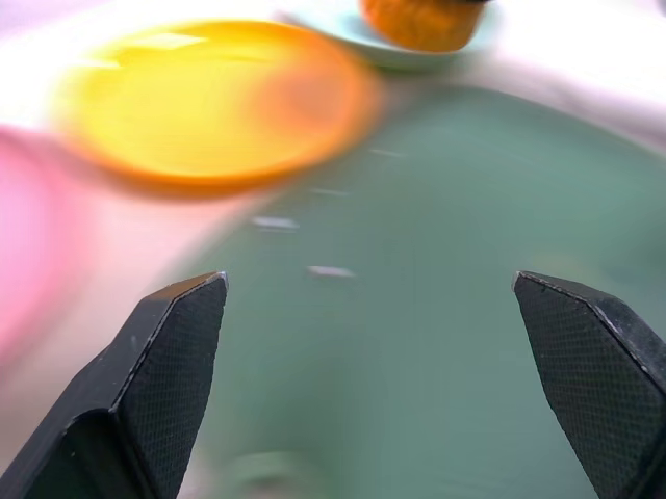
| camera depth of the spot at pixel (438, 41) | 33.4cm. |
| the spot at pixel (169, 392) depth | 6.8cm. |
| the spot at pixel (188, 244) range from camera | 20.5cm. |
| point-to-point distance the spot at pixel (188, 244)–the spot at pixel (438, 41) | 26.6cm. |
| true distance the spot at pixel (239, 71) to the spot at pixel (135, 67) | 7.8cm. |
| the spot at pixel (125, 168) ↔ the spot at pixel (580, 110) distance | 32.4cm. |
